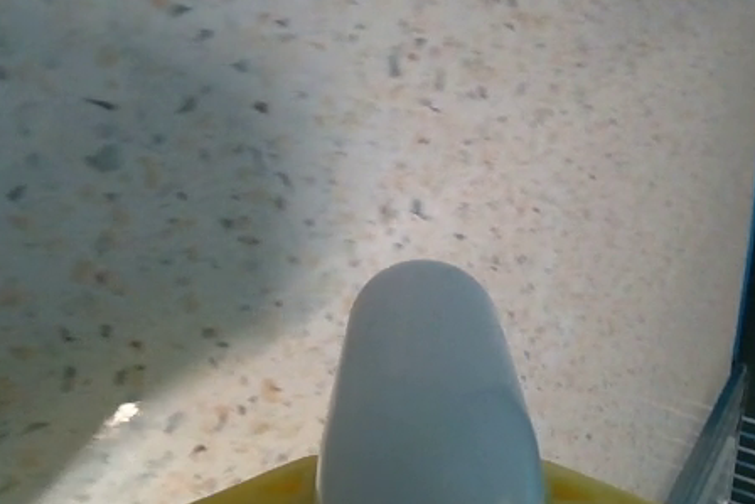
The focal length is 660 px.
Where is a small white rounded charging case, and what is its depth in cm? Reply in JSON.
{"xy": [425, 439], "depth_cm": 6.3}
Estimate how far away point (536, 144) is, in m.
0.185
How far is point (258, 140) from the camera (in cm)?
10.8
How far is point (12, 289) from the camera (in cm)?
8.1
